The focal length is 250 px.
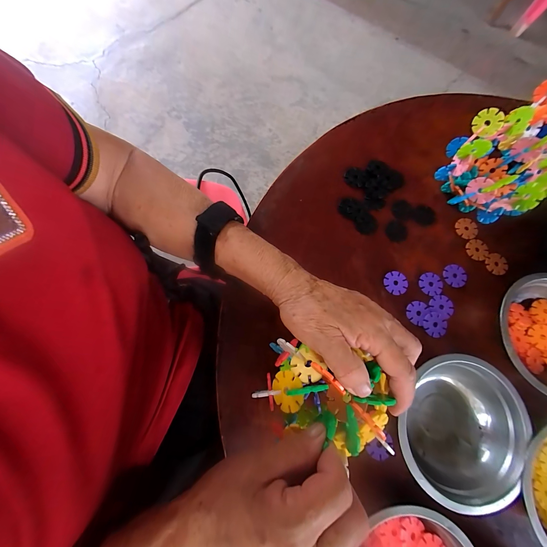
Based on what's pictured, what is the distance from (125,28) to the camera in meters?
1.040

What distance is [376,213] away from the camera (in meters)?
0.354

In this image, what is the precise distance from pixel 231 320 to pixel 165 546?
0.619 ft

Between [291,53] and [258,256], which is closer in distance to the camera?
[258,256]

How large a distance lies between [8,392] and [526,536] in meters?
0.496

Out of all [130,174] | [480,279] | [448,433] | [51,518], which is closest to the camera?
[51,518]

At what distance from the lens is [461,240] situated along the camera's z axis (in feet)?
1.153

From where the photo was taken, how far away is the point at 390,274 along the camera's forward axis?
333 mm

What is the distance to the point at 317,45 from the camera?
44.41 inches

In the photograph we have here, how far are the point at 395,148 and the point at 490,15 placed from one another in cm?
147.8

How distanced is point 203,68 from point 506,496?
57.30 inches

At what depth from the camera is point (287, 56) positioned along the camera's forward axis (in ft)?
3.636

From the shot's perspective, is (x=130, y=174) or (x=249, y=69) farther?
(x=249, y=69)

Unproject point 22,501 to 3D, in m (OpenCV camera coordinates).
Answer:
(-0.130, 0.119, 0.128)

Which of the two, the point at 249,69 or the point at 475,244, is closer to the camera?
the point at 475,244

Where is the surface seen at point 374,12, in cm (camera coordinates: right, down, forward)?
(50.3, -130.3, 122.8)

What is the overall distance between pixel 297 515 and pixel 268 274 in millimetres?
148

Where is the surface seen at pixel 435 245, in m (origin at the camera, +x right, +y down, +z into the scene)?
(0.229, -0.040, 0.348)

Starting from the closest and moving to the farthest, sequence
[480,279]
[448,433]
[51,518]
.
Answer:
1. [51,518]
2. [448,433]
3. [480,279]

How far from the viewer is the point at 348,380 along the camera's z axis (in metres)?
0.167

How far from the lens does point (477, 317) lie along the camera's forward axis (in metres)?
0.328

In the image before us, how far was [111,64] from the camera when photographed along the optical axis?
1.007 metres

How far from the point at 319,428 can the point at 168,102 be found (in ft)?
4.055
